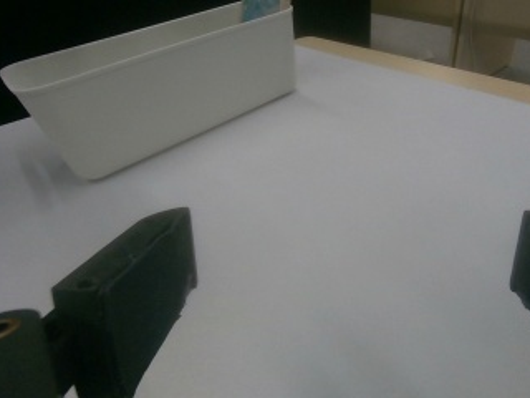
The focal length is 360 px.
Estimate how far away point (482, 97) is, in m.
0.397
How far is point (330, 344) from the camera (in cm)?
19.6
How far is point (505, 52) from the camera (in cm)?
204.3
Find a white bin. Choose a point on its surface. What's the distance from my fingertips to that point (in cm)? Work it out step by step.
Where the fingertips would meet: at (347, 219), depth ≈ 11.2 cm
White bin: at (123, 95), depth ≈ 31.4 cm
Ahead = object depth - fingertip depth = 31.4 - 11.2 = 20.2 cm
Right of the fingertips ≈ -18.0 cm
Down from the fingertips ≈ -9.7 cm
Straight-line distance = sqrt(ahead^2 + right^2 + down^2) = sqrt(20.2^2 + (-18.0)^2 + (-9.7)^2) = 28.7 cm
